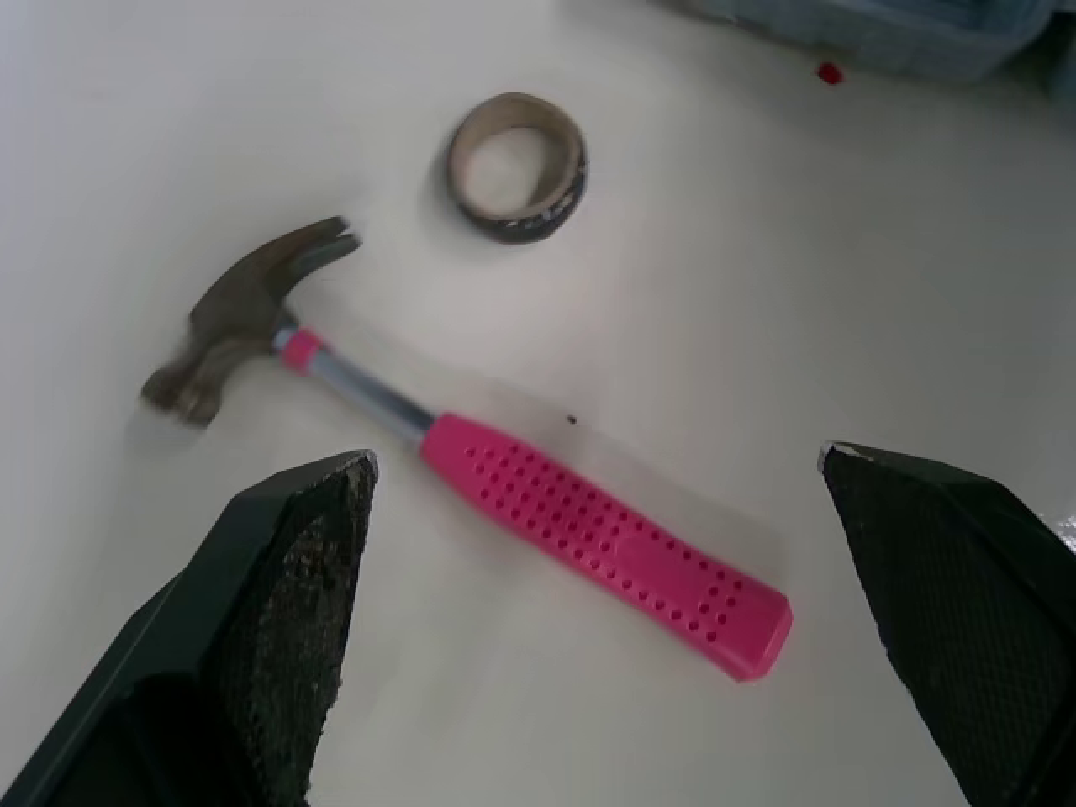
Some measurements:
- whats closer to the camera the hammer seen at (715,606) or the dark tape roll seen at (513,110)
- the hammer
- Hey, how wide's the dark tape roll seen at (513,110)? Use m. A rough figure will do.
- 0.04 metres
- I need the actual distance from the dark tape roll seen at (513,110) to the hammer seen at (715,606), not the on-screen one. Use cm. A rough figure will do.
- Just about 15 centimetres.
